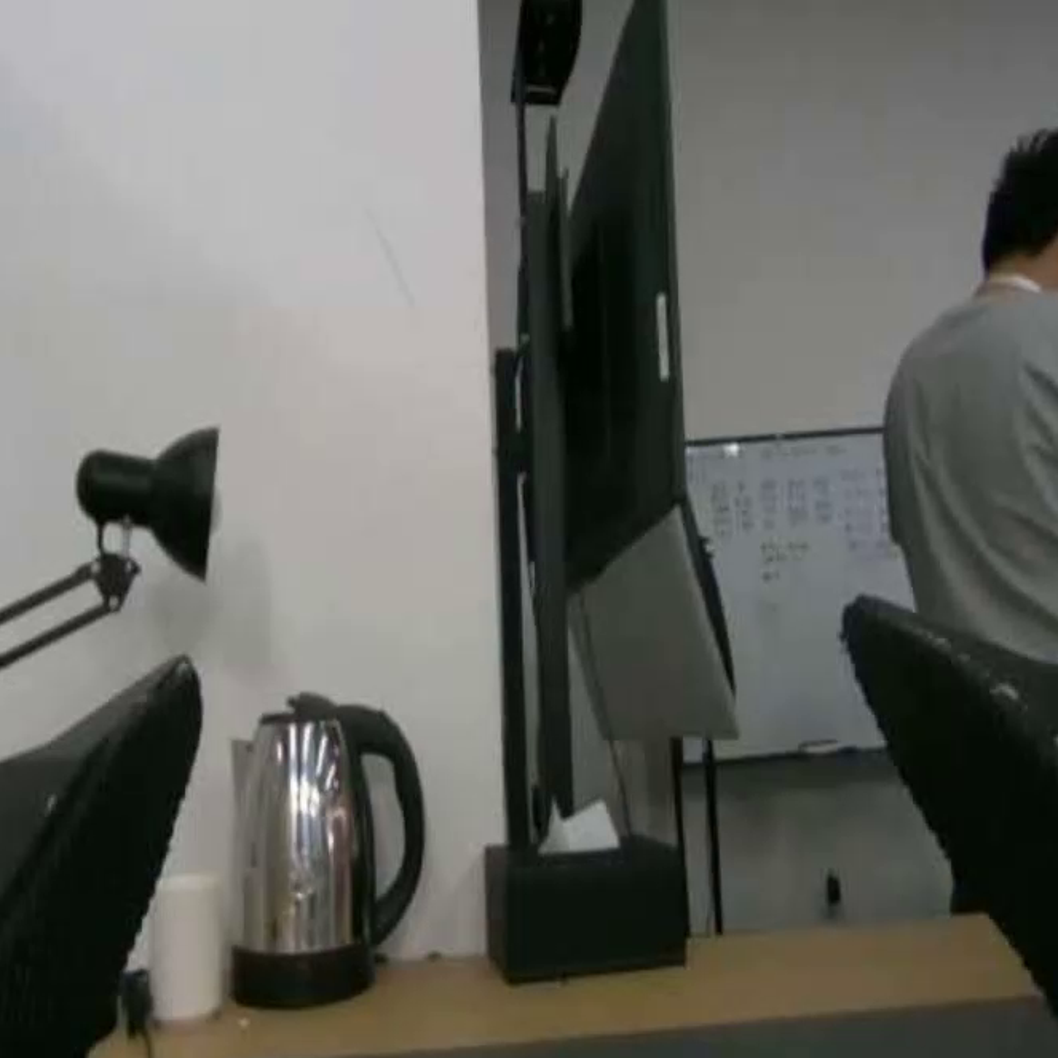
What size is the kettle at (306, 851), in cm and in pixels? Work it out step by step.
Actual size ≈ 20.1 cm
Edge pixels: (235, 848), (422, 856)
Size in the image = √((422 - 235)² + (856 - 848)²) = 187 px
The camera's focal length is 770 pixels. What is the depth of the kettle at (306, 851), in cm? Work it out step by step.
Distance from the camera = focal length · actual size / size in the image = 770 · 20.1 / 187 = 82.8 cm
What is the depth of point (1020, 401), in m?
1.18
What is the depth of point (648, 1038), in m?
0.67
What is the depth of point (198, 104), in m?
1.01
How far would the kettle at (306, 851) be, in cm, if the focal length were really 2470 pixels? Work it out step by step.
Distance from the camera = focal length · actual size / size in the image = 2470 · 20.1 / 187 = 265.5 cm
